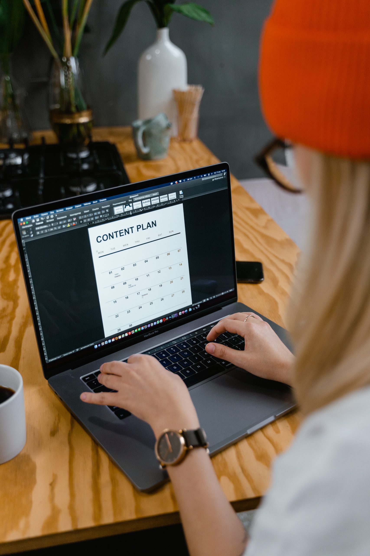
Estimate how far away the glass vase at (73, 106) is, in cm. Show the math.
Opposite edges: (68, 57), (72, 145)
Actual span: about 28.8 cm
Span in pixels = sqrt((72 - 68)^2 + (145 - 57)^2) = 88 px
Focal length: about 470 px
Depth = focal length * actual span / span in pixels = 470 * 28.8 / 88 = 153.8 cm
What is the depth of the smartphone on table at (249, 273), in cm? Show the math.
Opposite edges: (236, 272), (263, 272)
Actual span: about 5.9 cm
Span in pixels = 263 - 236 = 27 px
Depth = focal length * actual span / span in pixels = 470 * 5.9 / 27 = 102.7 cm
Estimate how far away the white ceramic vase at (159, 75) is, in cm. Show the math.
Opposite edges: (171, 41), (171, 135)
Actual span: about 33.9 cm
Span in pixels = 135 - 41 = 94 px
Depth = focal length * actual span / span in pixels = 470 * 33.9 / 94 = 169.5 cm
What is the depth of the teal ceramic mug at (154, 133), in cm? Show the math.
Opposite edges: (160, 112), (160, 159)
Actual span: about 15.6 cm
Span in pixels = 159 - 112 = 47 px
Depth = focal length * actual span / span in pixels = 470 * 15.6 / 47 = 156.0 cm
